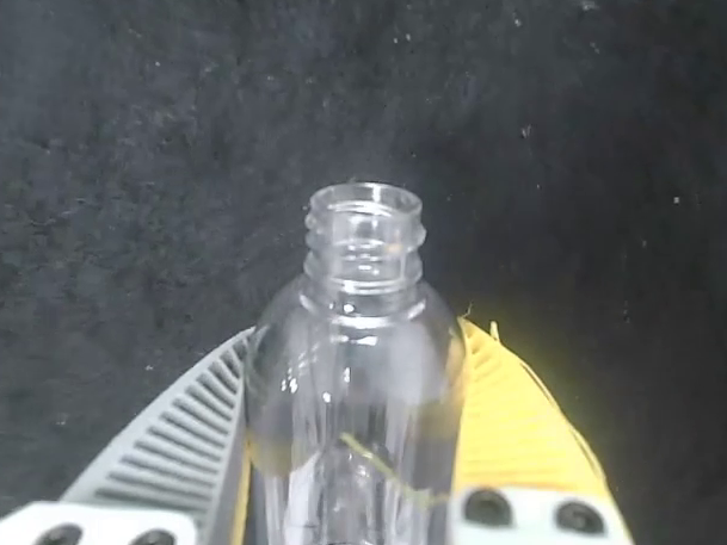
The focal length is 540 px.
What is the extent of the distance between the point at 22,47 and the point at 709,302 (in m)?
0.172

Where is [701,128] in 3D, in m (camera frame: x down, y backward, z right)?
(-0.033, -0.125, 0.076)

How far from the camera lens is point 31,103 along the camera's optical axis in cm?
11.6

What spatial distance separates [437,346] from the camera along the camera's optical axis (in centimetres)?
10.4

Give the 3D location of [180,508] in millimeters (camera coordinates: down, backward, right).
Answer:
(35, -80, -27)

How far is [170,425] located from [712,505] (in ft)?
0.536

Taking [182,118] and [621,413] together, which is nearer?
[182,118]

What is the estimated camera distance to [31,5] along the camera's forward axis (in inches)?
4.30

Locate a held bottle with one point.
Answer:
(362, 241)

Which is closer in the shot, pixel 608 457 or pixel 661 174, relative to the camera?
pixel 661 174

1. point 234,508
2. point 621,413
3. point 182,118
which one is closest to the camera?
point 234,508

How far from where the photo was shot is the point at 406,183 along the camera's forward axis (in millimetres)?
126

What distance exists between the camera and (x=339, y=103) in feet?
0.389

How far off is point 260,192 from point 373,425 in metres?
0.059

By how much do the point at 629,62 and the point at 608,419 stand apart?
0.307ft

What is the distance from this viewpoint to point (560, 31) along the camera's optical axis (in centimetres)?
11.5

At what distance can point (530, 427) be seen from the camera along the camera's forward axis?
0.097m

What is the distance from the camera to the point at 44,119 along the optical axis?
118 millimetres
